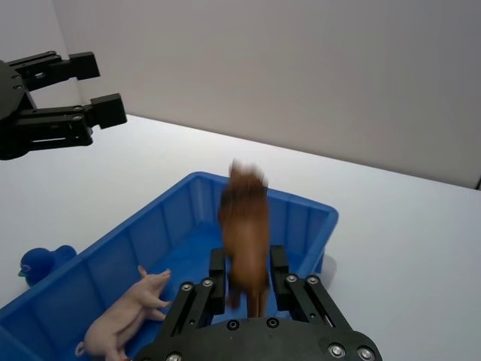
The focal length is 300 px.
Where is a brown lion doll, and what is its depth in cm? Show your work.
Position in the image: (245, 222)
Edge pixels: (222, 239), (268, 239)
Size in pixels = 268 - 222 = 46 px
True size: about 2.5 cm
Depth = focal length * true size / size in pixels = 300 * 2.5 / 46 = 16.3 cm
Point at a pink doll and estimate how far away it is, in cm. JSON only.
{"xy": [128, 313], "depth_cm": 23.1}
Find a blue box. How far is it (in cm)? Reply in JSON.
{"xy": [308, 205], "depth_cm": 29.2}
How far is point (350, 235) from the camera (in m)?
0.36
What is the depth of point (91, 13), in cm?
62.8
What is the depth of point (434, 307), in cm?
27.4
